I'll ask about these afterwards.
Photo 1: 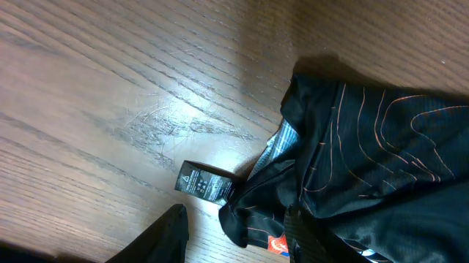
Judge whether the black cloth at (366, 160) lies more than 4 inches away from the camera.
Yes.
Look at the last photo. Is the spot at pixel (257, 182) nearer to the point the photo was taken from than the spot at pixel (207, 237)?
Yes.
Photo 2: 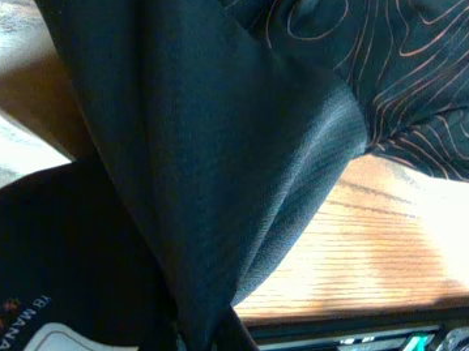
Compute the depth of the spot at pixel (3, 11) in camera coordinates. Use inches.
6.7 inches.
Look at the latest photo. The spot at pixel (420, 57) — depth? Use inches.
11.1 inches.
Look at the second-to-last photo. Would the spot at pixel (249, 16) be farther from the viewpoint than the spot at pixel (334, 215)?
No.
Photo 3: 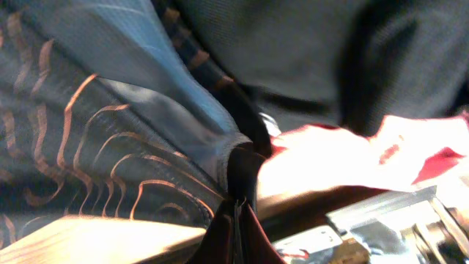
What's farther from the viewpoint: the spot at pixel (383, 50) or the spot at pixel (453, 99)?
The spot at pixel (453, 99).
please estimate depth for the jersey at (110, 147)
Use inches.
6.2 inches.
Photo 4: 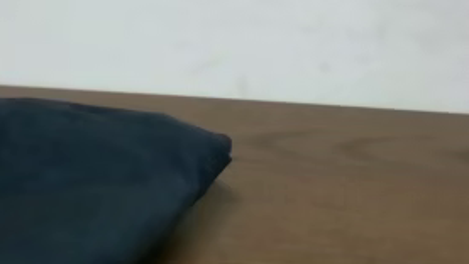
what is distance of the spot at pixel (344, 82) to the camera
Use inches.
24.0 inches.
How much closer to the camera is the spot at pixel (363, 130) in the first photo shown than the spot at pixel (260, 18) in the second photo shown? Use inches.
2.5 inches.
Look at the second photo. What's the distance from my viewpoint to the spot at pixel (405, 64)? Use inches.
11.0 inches.
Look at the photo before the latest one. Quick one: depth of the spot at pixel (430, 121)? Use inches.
6.0 inches.
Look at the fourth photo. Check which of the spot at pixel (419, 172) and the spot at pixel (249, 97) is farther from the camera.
The spot at pixel (249, 97).
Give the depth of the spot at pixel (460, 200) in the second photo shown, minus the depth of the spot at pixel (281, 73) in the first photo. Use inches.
8.7 inches.
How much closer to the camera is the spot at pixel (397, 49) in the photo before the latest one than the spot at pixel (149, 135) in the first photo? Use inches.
3.6 inches.
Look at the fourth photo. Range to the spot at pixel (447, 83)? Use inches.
23.4 inches.
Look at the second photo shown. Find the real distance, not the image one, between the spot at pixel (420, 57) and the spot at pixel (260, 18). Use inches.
4.9 inches.
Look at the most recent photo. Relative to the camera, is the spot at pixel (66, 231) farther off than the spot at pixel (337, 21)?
No.
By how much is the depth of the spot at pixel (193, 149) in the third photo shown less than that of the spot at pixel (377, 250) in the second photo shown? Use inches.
8.0 inches.
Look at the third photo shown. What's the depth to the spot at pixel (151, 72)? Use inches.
4.7 inches.
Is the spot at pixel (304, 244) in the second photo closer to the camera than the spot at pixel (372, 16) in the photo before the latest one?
No.
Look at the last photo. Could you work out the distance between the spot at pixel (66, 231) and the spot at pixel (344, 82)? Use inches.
15.7 inches.
